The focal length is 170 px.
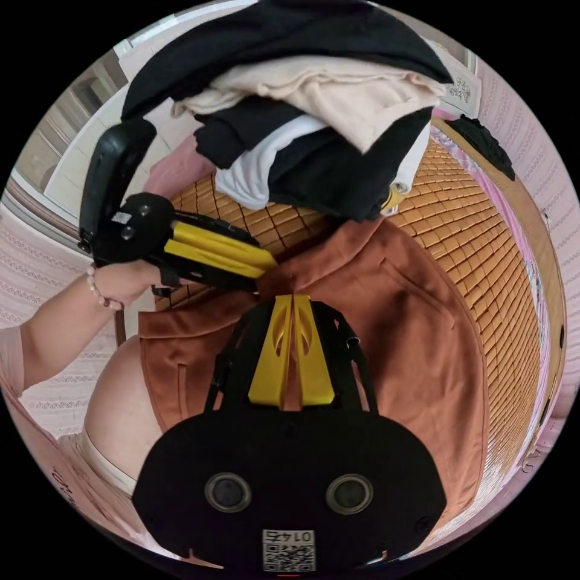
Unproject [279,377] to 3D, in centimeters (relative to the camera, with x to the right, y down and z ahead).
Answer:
(-0.5, 3.4, 6.7)

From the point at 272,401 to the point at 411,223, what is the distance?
29.3 cm

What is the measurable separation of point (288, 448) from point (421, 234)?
297 millimetres

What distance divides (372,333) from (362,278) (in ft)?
0.216

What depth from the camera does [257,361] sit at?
0.240ft

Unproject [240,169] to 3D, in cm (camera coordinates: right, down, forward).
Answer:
(-5.7, -14.2, 15.6)

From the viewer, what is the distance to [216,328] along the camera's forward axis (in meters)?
0.192

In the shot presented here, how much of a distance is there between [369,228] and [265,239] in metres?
0.145

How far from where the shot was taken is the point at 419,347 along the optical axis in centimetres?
15.6

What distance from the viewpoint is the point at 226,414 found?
0.046m

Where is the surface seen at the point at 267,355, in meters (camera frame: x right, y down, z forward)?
(-0.011, 0.028, 0.076)

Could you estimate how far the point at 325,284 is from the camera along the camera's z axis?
194 millimetres

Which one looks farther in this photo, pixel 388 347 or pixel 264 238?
pixel 264 238

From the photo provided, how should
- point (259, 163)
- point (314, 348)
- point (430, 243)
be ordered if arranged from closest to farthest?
1. point (314, 348)
2. point (259, 163)
3. point (430, 243)

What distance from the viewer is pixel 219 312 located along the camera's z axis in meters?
0.197

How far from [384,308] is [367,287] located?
33 mm

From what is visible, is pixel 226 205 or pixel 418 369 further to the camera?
pixel 226 205

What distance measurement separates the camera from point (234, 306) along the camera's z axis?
197mm

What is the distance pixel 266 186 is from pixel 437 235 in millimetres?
267

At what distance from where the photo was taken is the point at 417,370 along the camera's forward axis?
0.149 m

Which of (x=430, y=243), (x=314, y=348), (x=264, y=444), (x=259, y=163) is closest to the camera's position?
(x=264, y=444)

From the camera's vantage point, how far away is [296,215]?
0.242m

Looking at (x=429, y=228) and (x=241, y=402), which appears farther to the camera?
(x=429, y=228)
